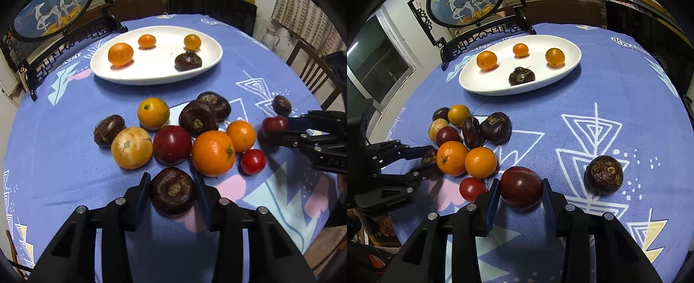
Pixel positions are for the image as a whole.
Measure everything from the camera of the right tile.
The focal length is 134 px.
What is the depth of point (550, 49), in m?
0.19
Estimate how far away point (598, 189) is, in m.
0.10
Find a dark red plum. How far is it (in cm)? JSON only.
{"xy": [521, 188], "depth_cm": 10.3}
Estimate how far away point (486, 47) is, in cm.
39.0
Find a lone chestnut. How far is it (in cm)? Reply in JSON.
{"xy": [604, 174], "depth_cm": 10.3}
